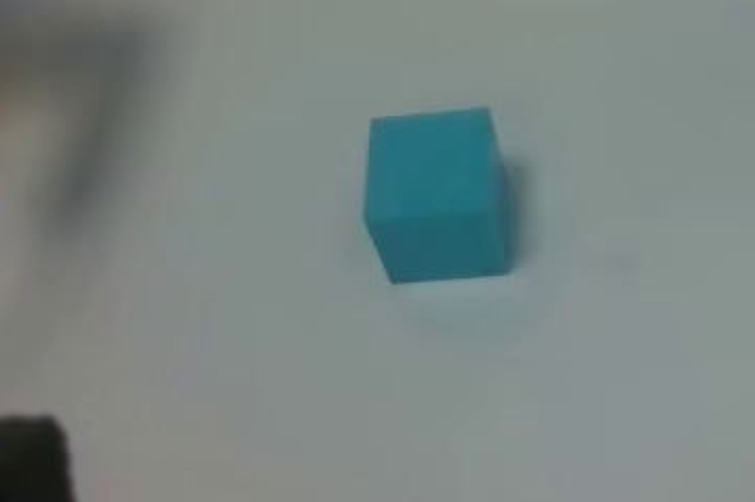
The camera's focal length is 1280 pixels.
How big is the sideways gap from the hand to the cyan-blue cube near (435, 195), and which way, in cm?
left by 1.7 cm
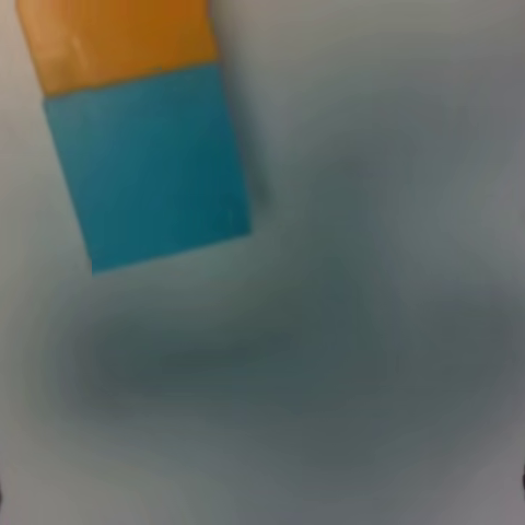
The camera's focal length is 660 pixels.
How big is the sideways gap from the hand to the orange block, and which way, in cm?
left by 3.4 cm
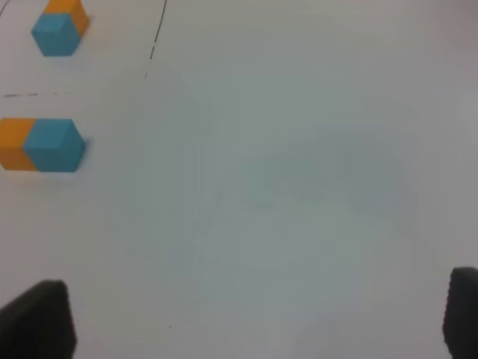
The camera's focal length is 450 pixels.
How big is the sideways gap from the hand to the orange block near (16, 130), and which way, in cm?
left by 21.6 cm
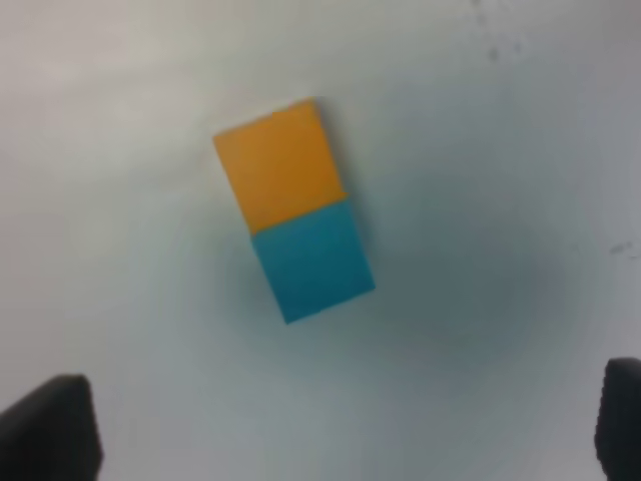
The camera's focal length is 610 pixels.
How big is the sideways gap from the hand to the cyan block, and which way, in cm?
left by 1.3 cm
